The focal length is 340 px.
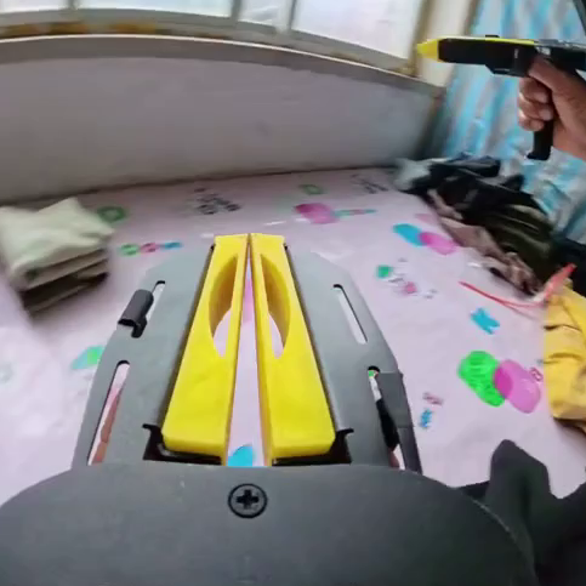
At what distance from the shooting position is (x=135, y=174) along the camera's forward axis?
1105 millimetres

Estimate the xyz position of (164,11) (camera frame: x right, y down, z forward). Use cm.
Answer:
(-38.8, -89.5, 79.7)

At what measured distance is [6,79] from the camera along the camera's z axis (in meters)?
0.611

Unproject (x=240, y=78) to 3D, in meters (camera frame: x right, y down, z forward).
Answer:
(-0.169, -0.761, 1.051)

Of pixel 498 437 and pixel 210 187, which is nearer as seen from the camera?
pixel 498 437

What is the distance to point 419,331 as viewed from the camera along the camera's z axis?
873 mm

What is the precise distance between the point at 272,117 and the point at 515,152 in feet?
4.056

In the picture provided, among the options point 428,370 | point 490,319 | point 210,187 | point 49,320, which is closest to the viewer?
point 49,320

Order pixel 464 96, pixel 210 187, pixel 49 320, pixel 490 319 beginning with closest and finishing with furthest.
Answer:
pixel 49 320, pixel 490 319, pixel 210 187, pixel 464 96

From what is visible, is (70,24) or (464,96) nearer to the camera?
(70,24)

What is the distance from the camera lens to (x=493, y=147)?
1.536m

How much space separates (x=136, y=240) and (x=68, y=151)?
1.389ft

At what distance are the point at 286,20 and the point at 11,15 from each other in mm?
1073

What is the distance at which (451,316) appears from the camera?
0.959m

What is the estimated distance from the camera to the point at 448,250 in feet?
4.165

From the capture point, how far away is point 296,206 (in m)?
1.261

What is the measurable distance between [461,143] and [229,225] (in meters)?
1.442

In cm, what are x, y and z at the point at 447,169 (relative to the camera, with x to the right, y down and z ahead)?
(67.6, -50.2, 133.8)

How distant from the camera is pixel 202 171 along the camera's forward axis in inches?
49.63

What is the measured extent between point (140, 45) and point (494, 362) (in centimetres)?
120.7

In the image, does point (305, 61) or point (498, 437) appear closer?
point (498, 437)

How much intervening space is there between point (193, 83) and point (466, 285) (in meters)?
1.154

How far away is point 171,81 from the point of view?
3.040 feet
